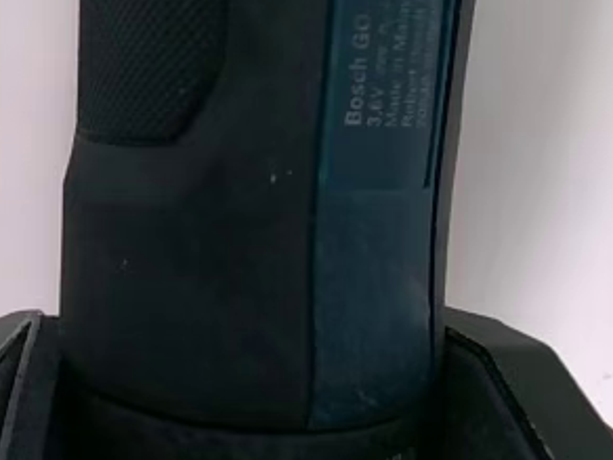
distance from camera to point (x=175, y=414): 2.8 inches
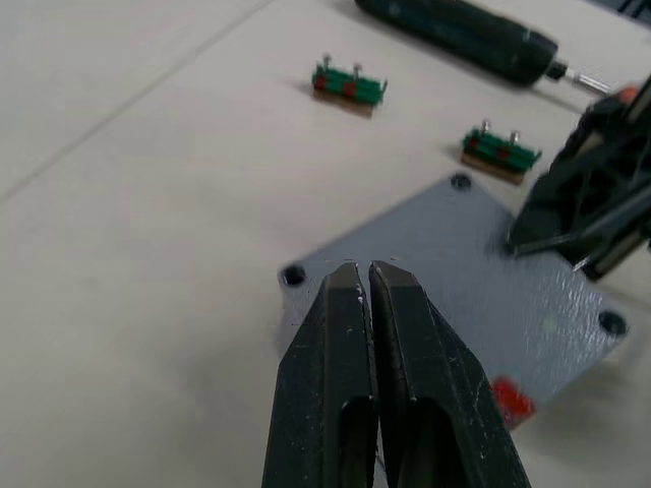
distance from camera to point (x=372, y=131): 10.7 inches
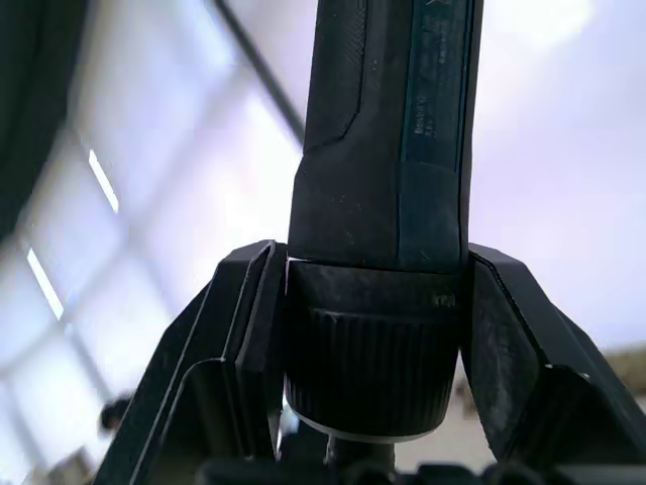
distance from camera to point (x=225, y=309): 2.7 inches
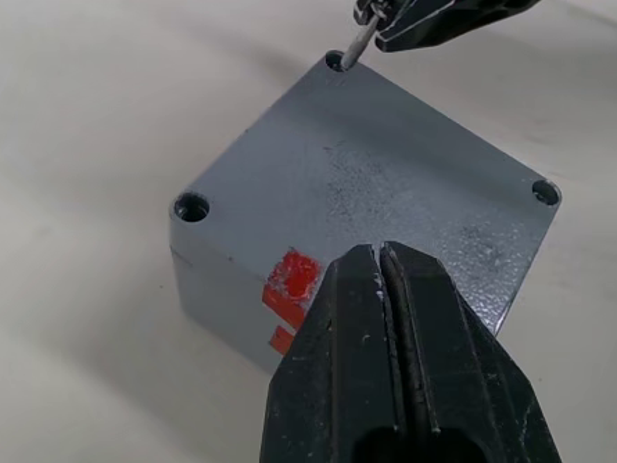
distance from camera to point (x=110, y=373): 6.1 inches
